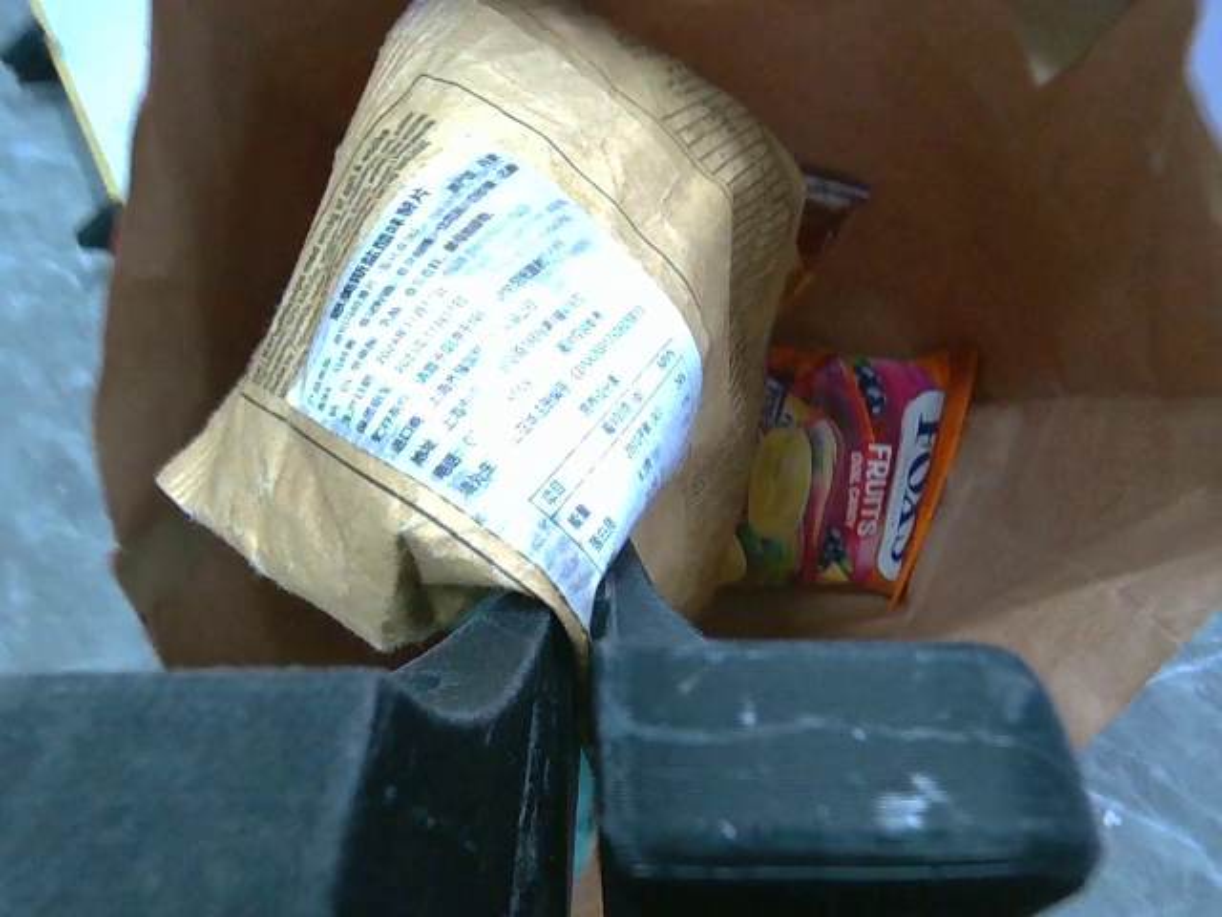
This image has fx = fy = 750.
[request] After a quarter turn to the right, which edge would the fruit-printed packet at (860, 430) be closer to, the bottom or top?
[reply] bottom
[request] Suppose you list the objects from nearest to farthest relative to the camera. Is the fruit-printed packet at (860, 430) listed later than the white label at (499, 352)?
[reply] yes
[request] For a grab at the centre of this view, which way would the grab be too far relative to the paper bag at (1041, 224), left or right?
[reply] left
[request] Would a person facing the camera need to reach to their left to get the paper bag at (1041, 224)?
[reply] yes
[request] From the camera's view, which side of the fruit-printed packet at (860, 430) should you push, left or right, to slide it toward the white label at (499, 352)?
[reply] right
